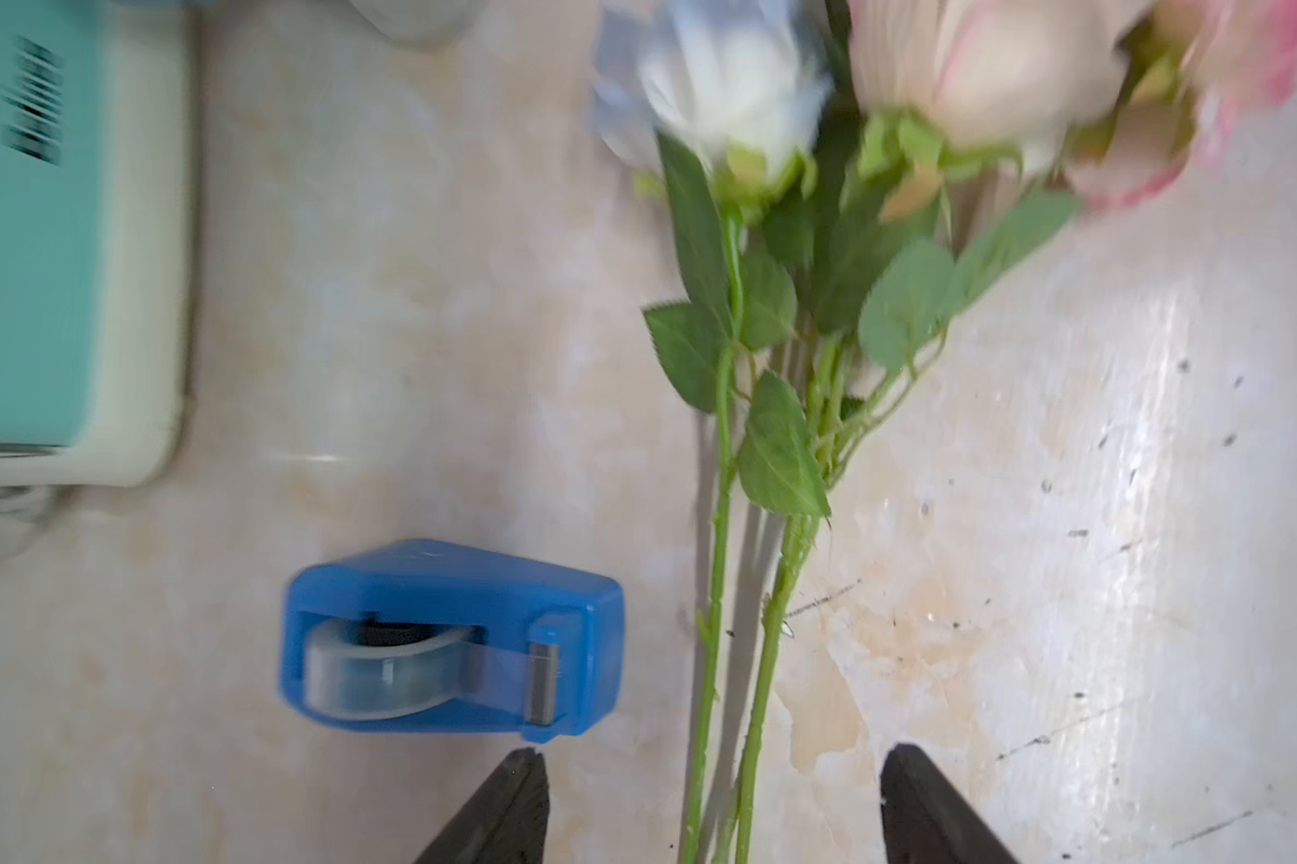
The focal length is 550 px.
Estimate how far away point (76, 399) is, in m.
0.23
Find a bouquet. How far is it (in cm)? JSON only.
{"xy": [866, 152], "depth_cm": 15.7}
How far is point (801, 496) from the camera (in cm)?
16.2
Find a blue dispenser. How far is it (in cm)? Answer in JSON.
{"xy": [434, 637], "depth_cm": 19.0}
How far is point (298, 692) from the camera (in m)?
0.20
